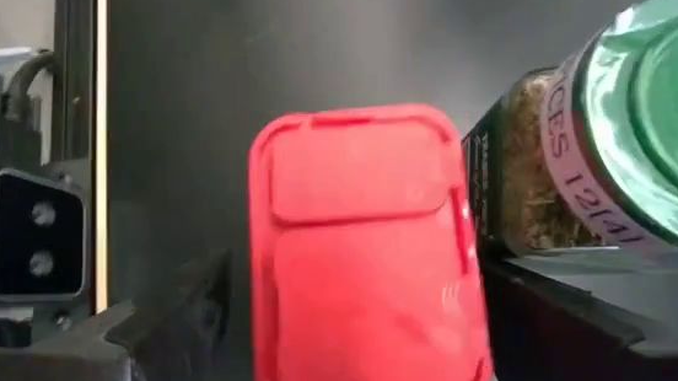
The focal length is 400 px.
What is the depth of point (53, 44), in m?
0.192
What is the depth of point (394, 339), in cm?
7.7
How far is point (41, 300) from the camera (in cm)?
12.9
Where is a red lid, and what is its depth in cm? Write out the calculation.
Position in the image: (372, 334)
Edges: (252, 265), (475, 258)
Size in the image = sqrt((475 - 252)^2 + (265 - 258)^2) = 223 px
Physical size: about 4.5 cm
Distance from the camera = focal length * physical size / size in the image = 400 * 4.5 / 223 = 8.1 cm
